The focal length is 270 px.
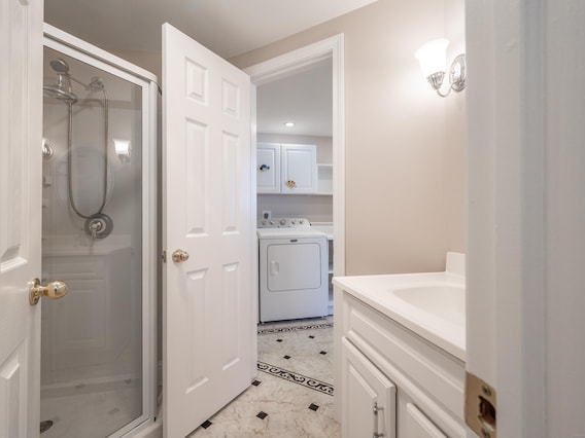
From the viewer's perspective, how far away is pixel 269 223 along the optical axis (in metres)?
3.55

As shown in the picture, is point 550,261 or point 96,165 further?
point 96,165

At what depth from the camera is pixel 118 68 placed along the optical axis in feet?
4.31

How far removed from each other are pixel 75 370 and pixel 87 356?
73 mm

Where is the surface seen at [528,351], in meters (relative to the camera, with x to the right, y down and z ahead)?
(0.20, 0.12, 0.25)

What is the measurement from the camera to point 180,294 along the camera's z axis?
132cm

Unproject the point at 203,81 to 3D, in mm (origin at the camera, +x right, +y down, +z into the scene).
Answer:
(-488, -744, 1434)

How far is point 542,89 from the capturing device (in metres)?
0.24

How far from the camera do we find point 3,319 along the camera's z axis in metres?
0.49

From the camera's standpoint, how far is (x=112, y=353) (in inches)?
55.9

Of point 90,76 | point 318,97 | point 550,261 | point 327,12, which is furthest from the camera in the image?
point 318,97

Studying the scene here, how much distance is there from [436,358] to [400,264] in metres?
0.83

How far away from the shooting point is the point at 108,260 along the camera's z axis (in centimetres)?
144

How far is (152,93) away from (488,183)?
65.5 inches

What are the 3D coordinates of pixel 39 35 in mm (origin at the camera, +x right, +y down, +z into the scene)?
(-675, -489, 681)

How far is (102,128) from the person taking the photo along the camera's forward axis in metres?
1.40

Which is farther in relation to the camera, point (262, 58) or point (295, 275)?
point (295, 275)

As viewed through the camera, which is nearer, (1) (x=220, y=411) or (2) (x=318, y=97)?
(1) (x=220, y=411)

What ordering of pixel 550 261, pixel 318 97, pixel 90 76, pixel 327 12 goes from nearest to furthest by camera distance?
pixel 550 261 < pixel 90 76 < pixel 327 12 < pixel 318 97

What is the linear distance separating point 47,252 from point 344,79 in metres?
1.77

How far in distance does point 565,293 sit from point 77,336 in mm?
1823

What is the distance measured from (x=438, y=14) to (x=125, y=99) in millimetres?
1636

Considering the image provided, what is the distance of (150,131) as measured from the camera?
1451 millimetres
